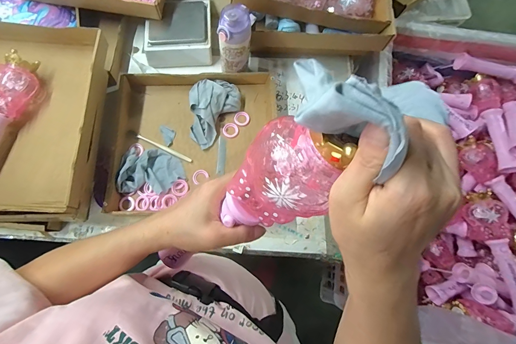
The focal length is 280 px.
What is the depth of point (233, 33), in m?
0.604
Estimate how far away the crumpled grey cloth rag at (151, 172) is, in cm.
65.9
